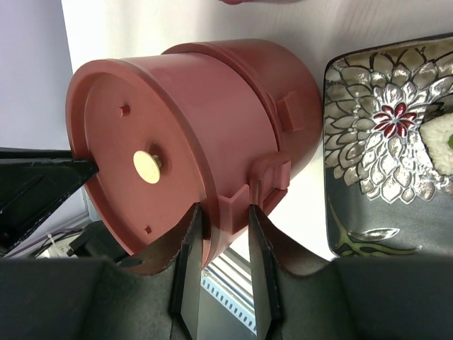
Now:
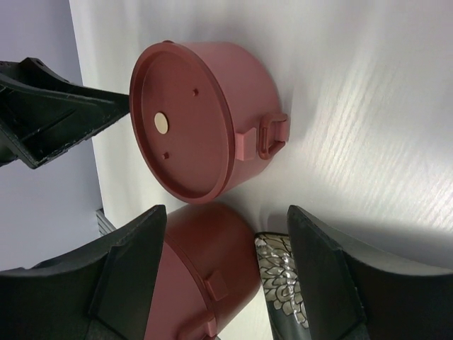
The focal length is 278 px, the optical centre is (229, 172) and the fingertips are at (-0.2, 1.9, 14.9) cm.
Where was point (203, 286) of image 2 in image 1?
[275, 110]
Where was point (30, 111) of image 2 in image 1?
out of view
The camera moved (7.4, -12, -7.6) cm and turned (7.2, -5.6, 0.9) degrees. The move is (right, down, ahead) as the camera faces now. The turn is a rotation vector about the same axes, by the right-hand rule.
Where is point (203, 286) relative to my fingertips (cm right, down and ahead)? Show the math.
Same point in image 1: (275, 110)
Lens distortion: small
Without the rotation = (275, 110) rotated by (-7.2, 5.6, -0.9) degrees = (302, 144)
Shift in y = 144 - 286 = -142 px
Pixels from centre = 144 - 172 = -28 px
Depth = (focal length * move down - pixels from centre * move ahead) / shift = (278 * (-12) - (-28) * (-7.6)) / (-142) = (-3336 - 212.8) / (-142) = -3548.8 / (-142) = 25.0 cm
Right of the camera = (x - centre x) * depth / focal length = (203 - 229) * 25.0 / 278 = -2.3 cm
Down from the camera = (y - centre y) * depth / focal length = (286 - 172) * 25.0 / 278 = 10.3 cm
Offset = (right, down, depth) - fingertips = (-2.3, 10.3, 25.0) - (-0.2, 1.9, 14.9) = (-2.1, 8.4, 10.1) cm
Between the fingers? no
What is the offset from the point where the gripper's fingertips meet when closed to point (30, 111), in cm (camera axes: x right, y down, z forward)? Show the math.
Same point in image 1: out of view, so can't triangulate
Depth ~ 23.0 cm
Right of the camera ~ -16.7 cm
Down from the camera ~ -5.2 cm
Offset = (right, down, depth) - fingertips = (-16.7, -5.2, 23.0) - (-0.2, 1.9, 14.9) = (-16.5, -7.1, 8.1) cm
Between the fingers? no
